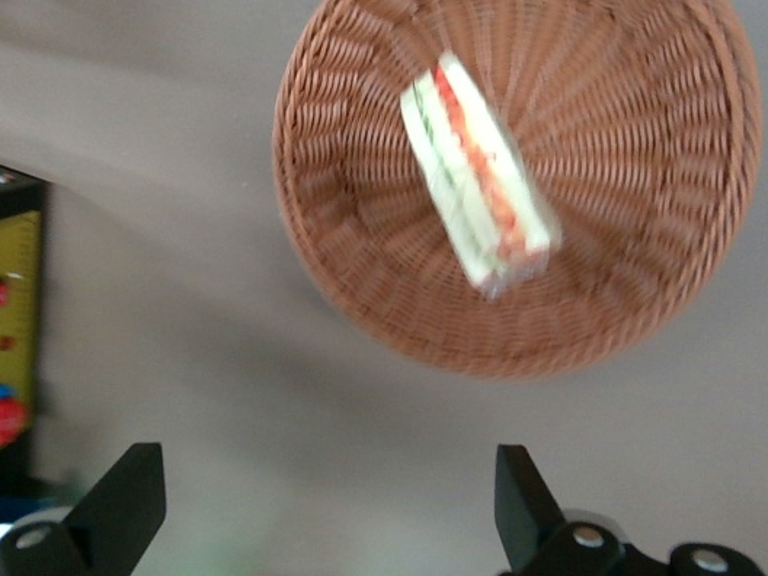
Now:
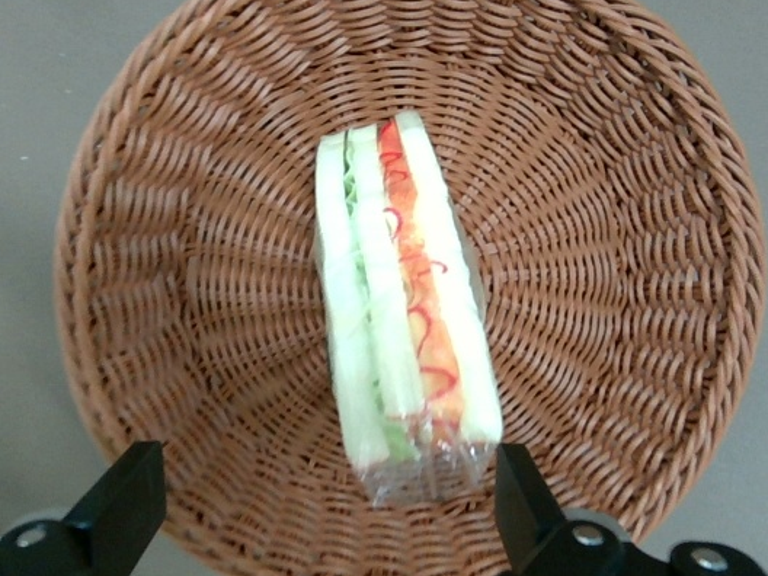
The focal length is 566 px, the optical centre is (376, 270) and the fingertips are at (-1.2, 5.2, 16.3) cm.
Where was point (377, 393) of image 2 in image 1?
[475, 242]
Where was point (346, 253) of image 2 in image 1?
[436, 170]
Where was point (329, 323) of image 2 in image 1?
[441, 213]
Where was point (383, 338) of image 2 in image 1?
[470, 211]
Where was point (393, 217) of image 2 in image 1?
[456, 136]
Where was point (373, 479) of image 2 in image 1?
[488, 290]
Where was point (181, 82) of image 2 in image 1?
[317, 72]
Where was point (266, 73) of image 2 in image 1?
[367, 41]
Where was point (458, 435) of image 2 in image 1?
[526, 252]
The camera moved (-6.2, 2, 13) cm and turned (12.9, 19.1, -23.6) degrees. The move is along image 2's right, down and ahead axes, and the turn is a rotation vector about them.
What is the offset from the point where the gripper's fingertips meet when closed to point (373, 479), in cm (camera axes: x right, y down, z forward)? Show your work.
In image 1: (488, 290)
Lens distortion: small
Without the rotation = (488, 290) rotated by (-12.9, -19.1, 23.6) degrees = (258, 424)
Parallax in x = 258 - 373 = -115 px
Pixels from centre = 258 - 376 = -118 px
Depth = (focal length · move right - pixels from centre · move ahead) / parallax = (566 · (-6.2) - (-118) · 13) / (-115) = (-3509.2 - (-1534)) / (-115) = -1975.2 / (-115) = 17.2 cm
Right of the camera = (x - centre x) · depth / focal length = (373 - 376) · 17.2 / 566 = -0.1 cm
Down from the camera = (y - centre y) · depth / focal length = (479 - 270) · 17.2 / 566 = 6.4 cm
From the fingertips = (right, down, depth) - fingertips = (-0.1, 6.4, 17.2) - (-1.2, 5.2, 16.3) = (1.1, 1.2, 0.9) cm
Between the fingers? maybe
